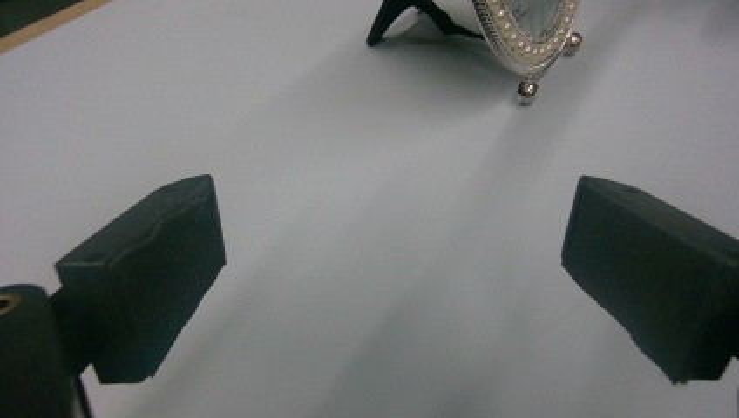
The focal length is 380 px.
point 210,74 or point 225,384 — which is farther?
point 210,74

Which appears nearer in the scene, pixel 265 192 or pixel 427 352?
pixel 427 352

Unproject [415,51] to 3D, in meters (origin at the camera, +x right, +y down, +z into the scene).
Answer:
(0.030, -0.104, 0.249)

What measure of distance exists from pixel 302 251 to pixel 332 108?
96 millimetres

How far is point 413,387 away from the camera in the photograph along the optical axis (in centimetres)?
12.4

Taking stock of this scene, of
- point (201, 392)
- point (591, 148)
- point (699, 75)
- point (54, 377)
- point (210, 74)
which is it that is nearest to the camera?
point (54, 377)

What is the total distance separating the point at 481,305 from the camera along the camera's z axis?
0.139 meters

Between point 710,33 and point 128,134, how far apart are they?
1.168ft

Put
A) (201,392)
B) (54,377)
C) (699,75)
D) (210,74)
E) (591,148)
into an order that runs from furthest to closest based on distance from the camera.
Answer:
(210,74)
(699,75)
(591,148)
(201,392)
(54,377)

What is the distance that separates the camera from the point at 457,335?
0.133 m

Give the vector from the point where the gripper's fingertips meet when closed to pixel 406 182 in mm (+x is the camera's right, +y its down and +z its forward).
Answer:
(13, -8, 72)

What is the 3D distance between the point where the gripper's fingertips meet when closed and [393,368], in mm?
62

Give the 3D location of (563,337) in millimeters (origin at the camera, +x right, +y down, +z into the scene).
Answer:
(67, 44, 129)

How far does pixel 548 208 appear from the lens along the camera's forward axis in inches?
6.40

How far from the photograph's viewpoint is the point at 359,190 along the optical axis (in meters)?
0.178

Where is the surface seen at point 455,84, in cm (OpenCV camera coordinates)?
(5.1, -7.4, 22.3)

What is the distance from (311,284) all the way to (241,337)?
3.2cm

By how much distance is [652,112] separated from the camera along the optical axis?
19.2 cm

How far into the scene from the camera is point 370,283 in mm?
149

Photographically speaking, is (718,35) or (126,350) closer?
(126,350)

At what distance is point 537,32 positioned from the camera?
0.626ft

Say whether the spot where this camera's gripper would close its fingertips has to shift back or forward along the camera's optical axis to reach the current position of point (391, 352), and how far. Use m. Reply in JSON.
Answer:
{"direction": "forward", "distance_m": 0.024}

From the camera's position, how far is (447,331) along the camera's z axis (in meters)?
0.134

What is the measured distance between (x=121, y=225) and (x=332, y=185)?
0.388 ft

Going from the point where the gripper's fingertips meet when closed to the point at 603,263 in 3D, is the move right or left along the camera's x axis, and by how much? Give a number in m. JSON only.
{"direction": "right", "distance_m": 0.043}

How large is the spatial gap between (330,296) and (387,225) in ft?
0.131

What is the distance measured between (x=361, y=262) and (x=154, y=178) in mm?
123
